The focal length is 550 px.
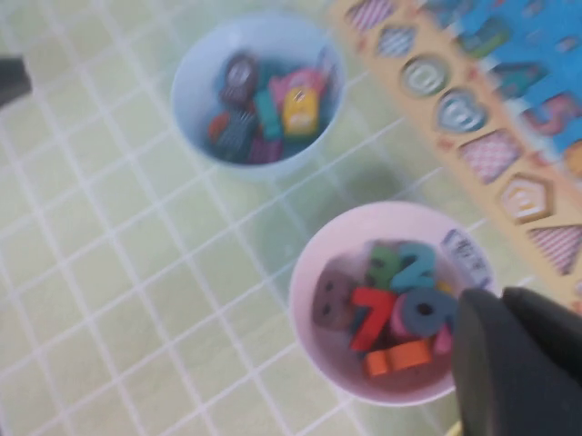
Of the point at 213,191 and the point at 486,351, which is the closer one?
the point at 486,351

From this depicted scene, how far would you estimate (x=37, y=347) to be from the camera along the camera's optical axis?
400 millimetres

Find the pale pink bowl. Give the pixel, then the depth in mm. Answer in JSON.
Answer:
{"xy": [309, 282], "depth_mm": 358}

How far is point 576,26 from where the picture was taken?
422 millimetres

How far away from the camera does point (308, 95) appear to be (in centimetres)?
39.5

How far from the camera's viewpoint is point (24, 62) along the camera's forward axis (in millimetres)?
498

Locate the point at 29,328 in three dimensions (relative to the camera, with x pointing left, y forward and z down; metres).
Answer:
(0.186, 0.406, 0.077)

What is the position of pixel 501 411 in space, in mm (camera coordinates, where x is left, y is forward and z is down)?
(-27, 69, 23)

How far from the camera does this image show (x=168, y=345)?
0.387 meters

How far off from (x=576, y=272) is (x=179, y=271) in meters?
0.272

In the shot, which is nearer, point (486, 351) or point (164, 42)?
point (486, 351)

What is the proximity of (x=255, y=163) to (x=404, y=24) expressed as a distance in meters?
0.171

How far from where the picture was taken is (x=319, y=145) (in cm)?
42.1

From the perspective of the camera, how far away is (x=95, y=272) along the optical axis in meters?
0.415

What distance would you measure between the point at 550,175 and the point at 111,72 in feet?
1.190

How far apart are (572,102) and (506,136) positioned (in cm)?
5.4

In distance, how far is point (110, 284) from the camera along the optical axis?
0.410 meters

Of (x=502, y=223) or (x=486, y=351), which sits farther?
(x=502, y=223)
